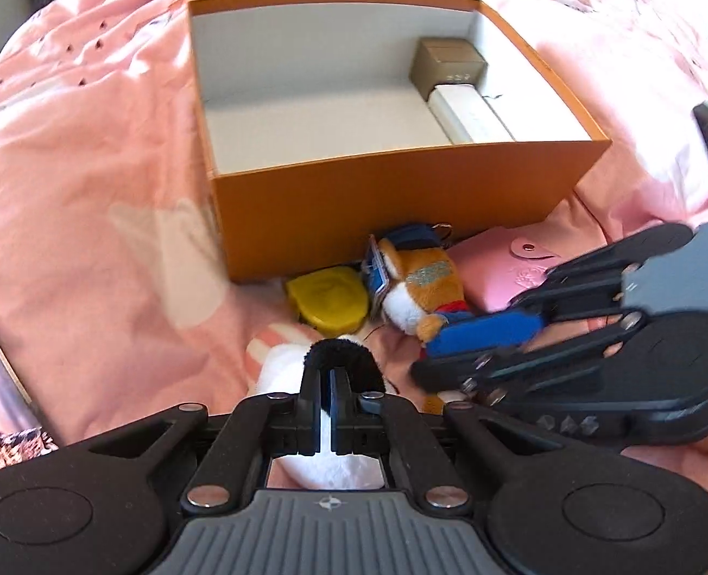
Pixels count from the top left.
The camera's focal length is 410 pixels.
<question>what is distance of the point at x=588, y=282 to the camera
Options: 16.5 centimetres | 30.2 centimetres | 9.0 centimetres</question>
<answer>16.5 centimetres</answer>
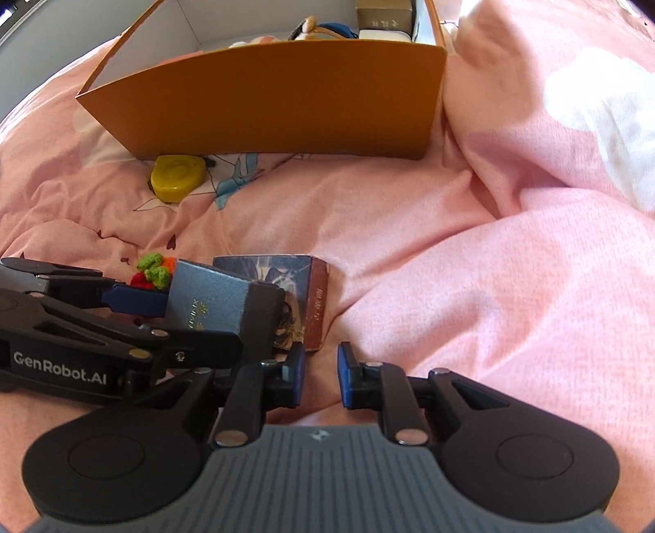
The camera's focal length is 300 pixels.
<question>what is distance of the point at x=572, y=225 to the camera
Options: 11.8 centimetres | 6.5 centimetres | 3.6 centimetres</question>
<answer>11.8 centimetres</answer>
